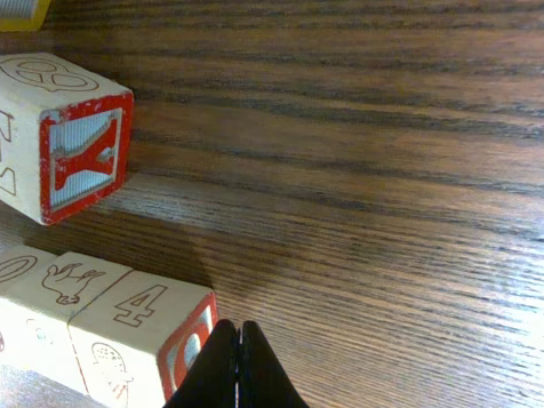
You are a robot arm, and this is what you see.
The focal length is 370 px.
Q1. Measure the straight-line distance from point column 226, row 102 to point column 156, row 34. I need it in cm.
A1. 2.4 cm

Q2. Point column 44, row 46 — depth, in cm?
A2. 10.0 cm

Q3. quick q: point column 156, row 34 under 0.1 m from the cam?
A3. yes

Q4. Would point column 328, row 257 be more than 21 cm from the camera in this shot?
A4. no

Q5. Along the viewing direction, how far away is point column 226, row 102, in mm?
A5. 87 mm

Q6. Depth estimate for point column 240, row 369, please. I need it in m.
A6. 0.081 m

